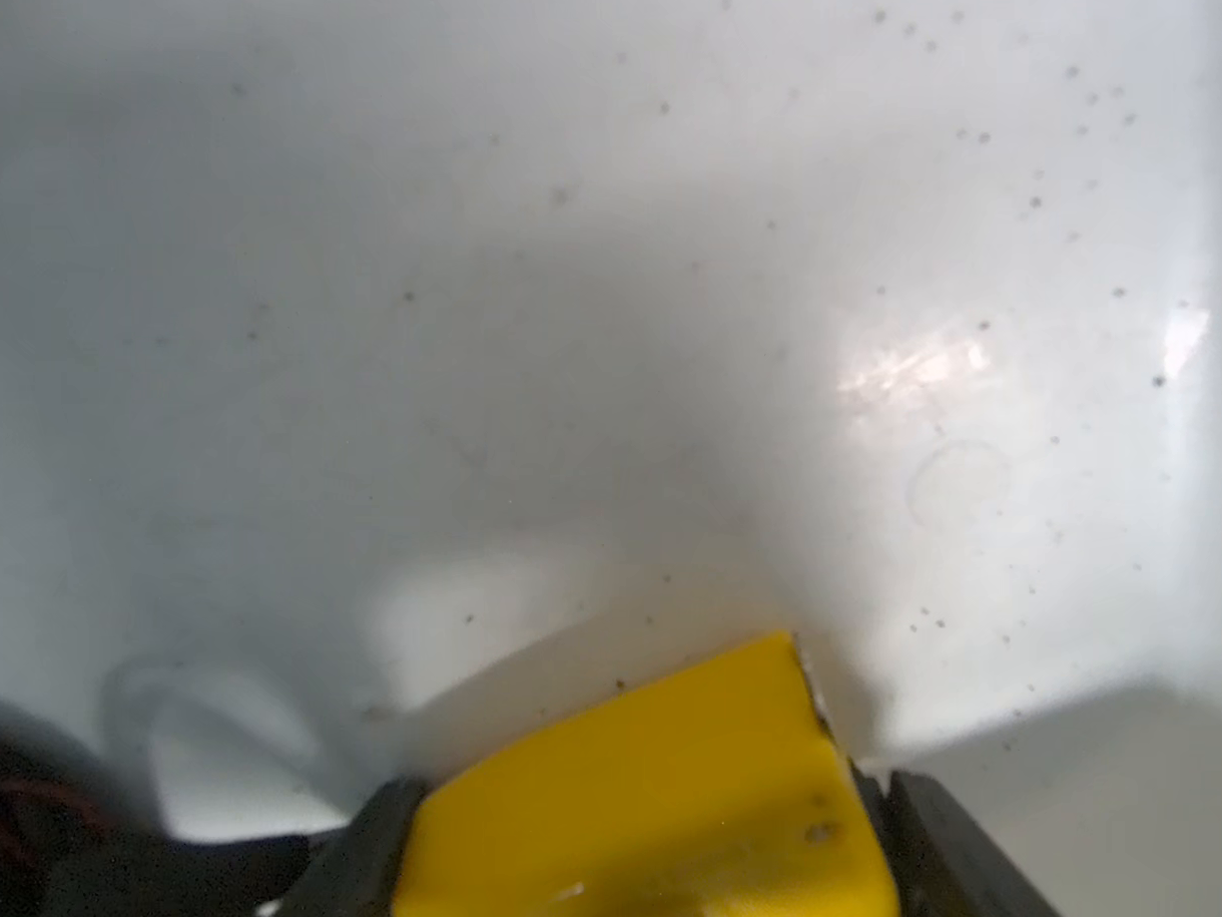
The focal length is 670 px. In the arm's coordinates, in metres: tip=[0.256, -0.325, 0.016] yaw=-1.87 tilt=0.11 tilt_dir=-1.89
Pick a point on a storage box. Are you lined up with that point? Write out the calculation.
Storage box: at (650, 125)
Spot straight below the gripper: (652, 773)
Offset right in the picture ≈ 0.000 m
Offset up in the picture ≈ 0.082 m
Picture right, in the arm's axes = (cos(yaw), sin(yaw)) = (cos(-1.87), sin(-1.87)) = (-0.295, -0.956)
Picture up, in the arm's axes = (-sin(yaw), cos(yaw)) = (0.956, -0.295)
Move = offset right · picture right + offset up · picture up = 0.000 · (-0.295, -0.956) + 0.082 · (0.956, -0.295) = (0.078, -0.024) m
New position = tip + move = (0.256, -0.325) + (0.078, -0.024) = (0.334, -0.349) m
Length of the move = √(0.078² + (-0.024)²) = 0.082 m
Lined up (within 0.02 m)? 0.082 ≥ 0.02, so no
